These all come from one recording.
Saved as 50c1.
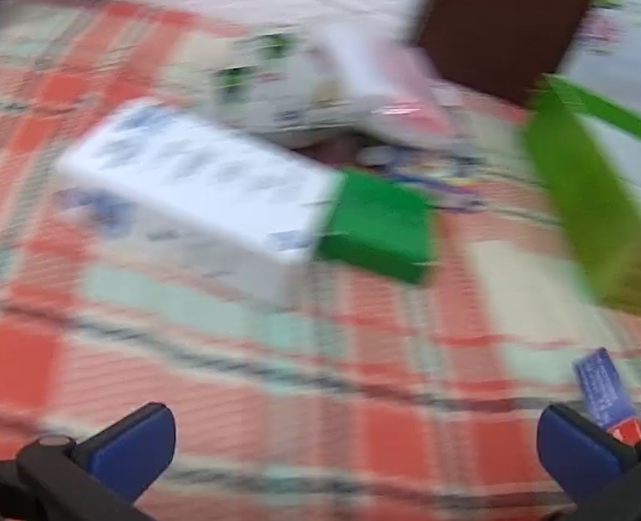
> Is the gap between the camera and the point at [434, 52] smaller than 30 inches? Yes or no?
yes
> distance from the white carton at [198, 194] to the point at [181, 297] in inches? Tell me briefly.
The distance is about 1.7 inches.
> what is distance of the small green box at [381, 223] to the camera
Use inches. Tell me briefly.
The small green box at [381, 223] sits about 11.3 inches away.
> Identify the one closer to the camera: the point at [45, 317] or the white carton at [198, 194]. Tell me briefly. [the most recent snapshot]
The point at [45, 317] is closest.
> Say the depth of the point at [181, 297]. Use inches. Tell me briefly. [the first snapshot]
Roughly 9.2 inches.
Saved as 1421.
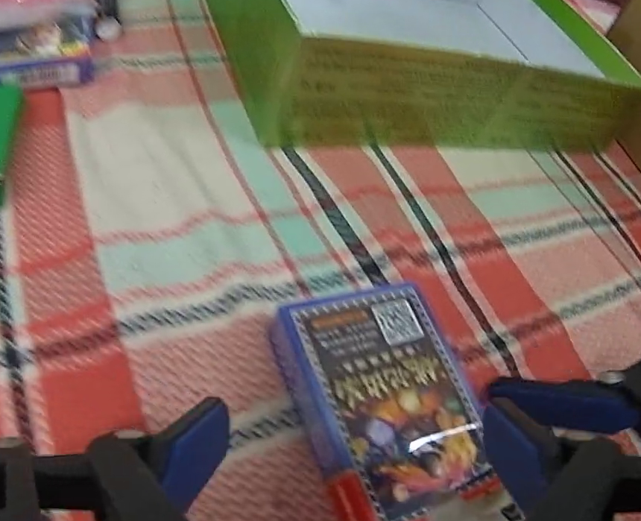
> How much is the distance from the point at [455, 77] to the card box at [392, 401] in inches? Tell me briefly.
About 6.6 inches.
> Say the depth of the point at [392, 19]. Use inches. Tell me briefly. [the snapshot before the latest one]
Somewhere near 20.7 inches.
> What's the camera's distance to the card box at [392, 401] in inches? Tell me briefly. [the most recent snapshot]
Roughly 7.0 inches.
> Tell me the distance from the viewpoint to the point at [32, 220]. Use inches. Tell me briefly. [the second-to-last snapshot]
About 9.3 inches.
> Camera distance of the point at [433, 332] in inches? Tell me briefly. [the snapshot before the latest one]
About 10.4 inches.
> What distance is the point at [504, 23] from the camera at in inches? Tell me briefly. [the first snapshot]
20.1 inches, roughly.
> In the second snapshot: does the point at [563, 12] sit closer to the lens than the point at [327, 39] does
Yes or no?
no
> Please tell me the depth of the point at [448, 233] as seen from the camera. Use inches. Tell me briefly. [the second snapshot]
Depth: 10.5 inches.
